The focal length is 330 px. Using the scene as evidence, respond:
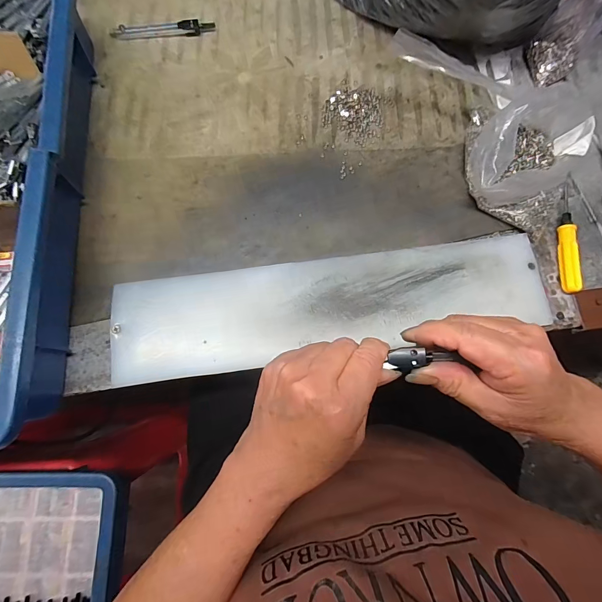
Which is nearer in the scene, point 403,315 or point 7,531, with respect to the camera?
point 403,315

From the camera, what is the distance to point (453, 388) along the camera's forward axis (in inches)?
8.14

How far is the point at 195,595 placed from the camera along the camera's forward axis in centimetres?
19.2

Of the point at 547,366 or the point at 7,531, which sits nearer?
the point at 547,366

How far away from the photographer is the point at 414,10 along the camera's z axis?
343mm

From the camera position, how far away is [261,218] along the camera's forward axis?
337mm

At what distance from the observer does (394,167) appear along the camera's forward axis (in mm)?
358

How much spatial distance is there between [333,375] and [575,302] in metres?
0.285

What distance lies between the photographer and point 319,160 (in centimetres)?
35.4

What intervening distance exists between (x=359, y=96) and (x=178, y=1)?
23.9 centimetres

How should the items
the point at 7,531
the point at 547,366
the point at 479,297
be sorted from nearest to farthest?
1. the point at 547,366
2. the point at 479,297
3. the point at 7,531

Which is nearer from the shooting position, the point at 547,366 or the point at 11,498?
the point at 547,366

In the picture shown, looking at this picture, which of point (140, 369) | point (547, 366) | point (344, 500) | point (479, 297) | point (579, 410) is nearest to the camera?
point (547, 366)

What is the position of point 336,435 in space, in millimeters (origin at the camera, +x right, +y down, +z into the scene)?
(19, 72, 178)

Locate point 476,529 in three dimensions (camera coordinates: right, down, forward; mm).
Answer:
(106, 138, 202)

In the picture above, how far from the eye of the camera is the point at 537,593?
0.164 m

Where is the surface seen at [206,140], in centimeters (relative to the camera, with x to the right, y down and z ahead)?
(-10.1, -17.0, 35.4)

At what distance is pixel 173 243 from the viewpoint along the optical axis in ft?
1.067

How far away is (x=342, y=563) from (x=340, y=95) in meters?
0.416

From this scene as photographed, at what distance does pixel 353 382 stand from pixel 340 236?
7.33 inches

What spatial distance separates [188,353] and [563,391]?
0.892 ft

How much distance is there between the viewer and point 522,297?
31.6 cm

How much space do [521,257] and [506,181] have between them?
0.075 meters
